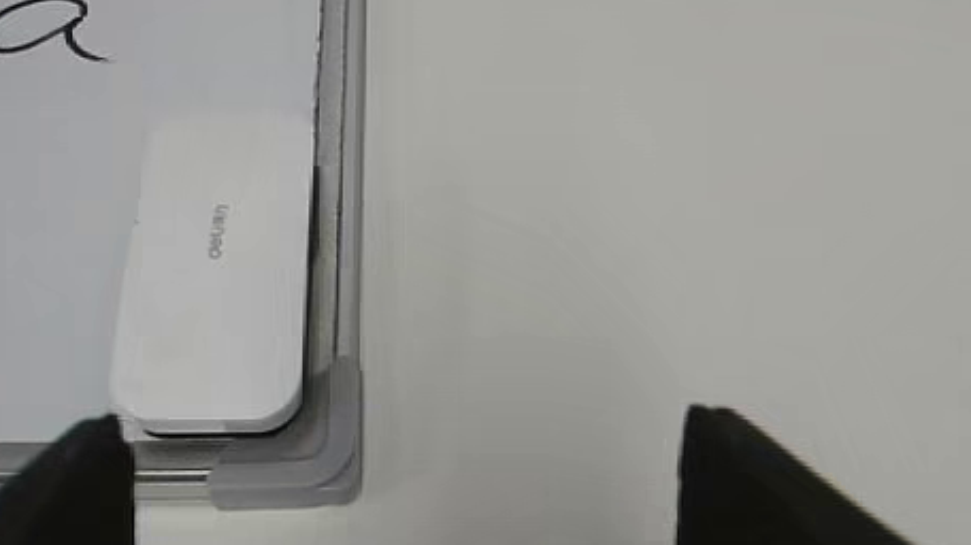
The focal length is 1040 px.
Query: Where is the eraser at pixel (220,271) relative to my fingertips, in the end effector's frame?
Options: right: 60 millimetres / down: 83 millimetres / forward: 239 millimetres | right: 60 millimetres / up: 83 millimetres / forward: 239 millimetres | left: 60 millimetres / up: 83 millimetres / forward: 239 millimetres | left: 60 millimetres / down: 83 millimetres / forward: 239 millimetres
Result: left: 60 millimetres / down: 83 millimetres / forward: 239 millimetres
